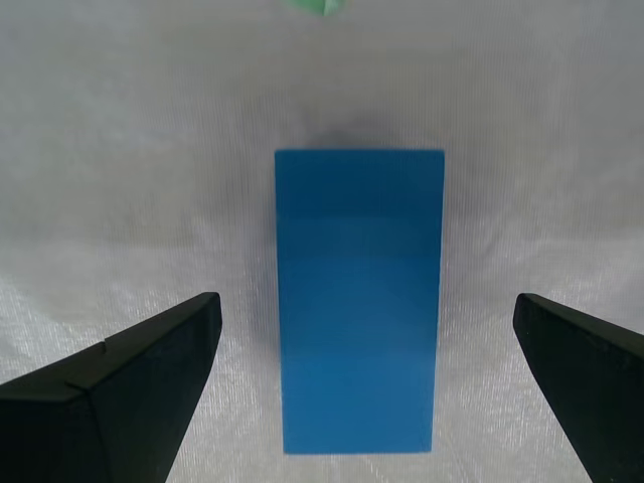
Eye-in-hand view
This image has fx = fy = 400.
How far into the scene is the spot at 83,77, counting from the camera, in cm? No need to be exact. 13 cm.
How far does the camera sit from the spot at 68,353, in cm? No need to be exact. 14 cm.
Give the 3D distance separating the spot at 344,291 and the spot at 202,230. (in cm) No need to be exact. 6 cm.
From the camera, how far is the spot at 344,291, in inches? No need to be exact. 4 in.
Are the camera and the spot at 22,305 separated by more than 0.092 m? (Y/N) Y.
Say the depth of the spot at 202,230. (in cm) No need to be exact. 13 cm.
